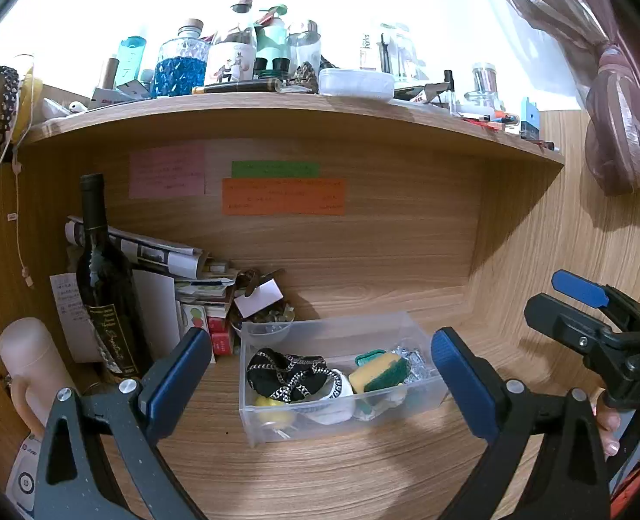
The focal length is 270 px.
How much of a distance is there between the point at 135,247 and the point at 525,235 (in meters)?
0.618

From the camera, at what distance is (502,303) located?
0.444m

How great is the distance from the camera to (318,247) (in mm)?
468

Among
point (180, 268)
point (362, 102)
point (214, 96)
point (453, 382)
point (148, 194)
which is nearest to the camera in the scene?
point (453, 382)

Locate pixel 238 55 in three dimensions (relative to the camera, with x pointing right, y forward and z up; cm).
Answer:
(-7.8, 19.1, 19.6)

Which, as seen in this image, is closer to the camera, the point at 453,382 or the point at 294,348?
the point at 453,382

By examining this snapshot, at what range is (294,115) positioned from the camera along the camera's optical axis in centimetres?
22.3

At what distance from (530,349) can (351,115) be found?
49.0 centimetres

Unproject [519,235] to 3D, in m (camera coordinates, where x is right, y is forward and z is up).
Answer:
(0.374, 0.396, 0.044)

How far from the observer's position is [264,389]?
25.7cm

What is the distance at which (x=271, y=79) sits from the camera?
0.180 m

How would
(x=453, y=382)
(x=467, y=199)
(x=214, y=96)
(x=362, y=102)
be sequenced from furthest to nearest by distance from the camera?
(x=467, y=199) → (x=362, y=102) → (x=214, y=96) → (x=453, y=382)

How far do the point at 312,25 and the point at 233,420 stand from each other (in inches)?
20.36

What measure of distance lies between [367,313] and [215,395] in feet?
1.094

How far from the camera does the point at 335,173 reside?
1.411 ft

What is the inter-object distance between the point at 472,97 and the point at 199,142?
465 millimetres

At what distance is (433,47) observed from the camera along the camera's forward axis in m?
0.372

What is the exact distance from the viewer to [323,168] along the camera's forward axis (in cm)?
42.3

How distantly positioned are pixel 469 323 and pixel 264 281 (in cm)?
43.0

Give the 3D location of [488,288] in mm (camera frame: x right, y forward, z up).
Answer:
(360, 488, -63)

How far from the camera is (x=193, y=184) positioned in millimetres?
389

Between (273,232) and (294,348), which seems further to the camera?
(273,232)
